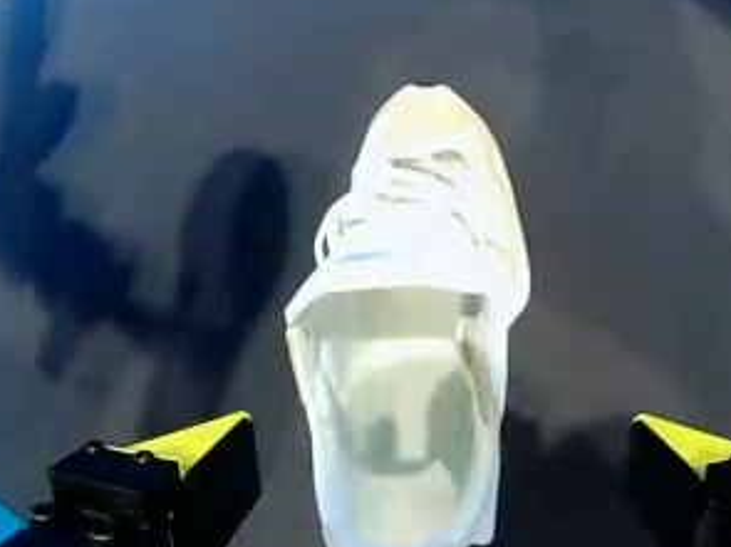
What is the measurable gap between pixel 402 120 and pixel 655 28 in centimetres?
24.8

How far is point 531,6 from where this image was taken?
1.228ft

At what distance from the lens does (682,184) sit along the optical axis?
311 millimetres

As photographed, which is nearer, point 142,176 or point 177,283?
point 177,283

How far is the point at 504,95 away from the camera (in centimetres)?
35.7

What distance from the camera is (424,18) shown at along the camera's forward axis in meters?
0.391

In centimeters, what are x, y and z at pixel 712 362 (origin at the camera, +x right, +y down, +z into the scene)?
(21.7, 6.3, 27.8)

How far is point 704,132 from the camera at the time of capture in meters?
0.317

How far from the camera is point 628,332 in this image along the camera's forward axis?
0.296 metres

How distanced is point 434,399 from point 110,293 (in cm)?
29.2

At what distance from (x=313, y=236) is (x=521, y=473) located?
0.674 feet

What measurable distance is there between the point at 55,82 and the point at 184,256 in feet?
0.969

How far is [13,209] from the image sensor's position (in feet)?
1.433

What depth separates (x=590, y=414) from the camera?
0.949 feet

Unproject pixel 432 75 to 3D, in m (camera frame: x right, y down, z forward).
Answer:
(0.048, -0.150, 0.374)

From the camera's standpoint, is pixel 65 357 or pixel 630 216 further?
pixel 65 357

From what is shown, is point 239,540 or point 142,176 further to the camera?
point 142,176

